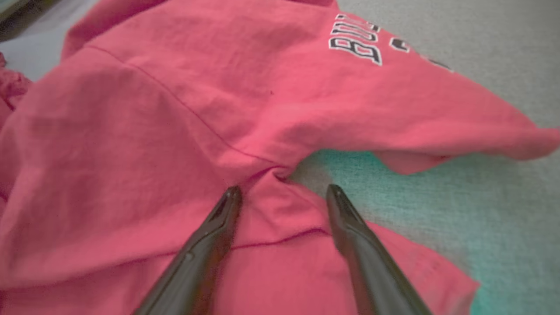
How far back from the lens is the surface at column 512, row 47? A rough figure will do.

~14 centimeters

I want to know how far the surface at column 375, row 202 is from the camera. A rough figure will do.

~10 centimeters

How far does the surface at column 478, row 22 lie from the point of view of this shot? A rough figure will do.

~15 centimeters

how far away is the surface at column 378, row 202 from the camera in this shot
A rough figure will do.

~10 centimeters

I'm trying to figure out if the surface at column 465, row 189 or the surface at column 428, row 12 is closer to the camera. Which?

the surface at column 465, row 189

How far away from the viewer does the surface at column 512, row 300 sit? A rough figure will do.

~8 centimeters

Please compute the straight-line distance between the surface at column 428, row 12 and the surface at column 465, row 189. A rough figure will do.

~16 centimeters

